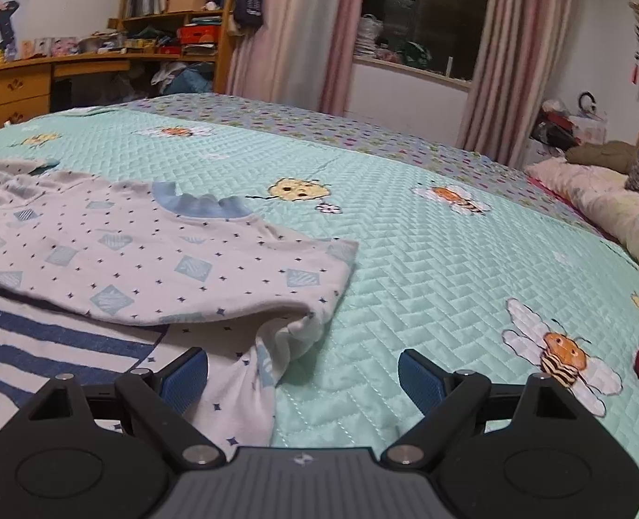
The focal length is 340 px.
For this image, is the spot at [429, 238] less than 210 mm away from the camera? no
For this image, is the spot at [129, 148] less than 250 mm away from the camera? no
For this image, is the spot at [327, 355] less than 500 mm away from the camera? yes
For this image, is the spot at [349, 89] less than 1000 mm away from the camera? no
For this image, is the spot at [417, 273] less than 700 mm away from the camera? yes
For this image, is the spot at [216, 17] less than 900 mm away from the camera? no
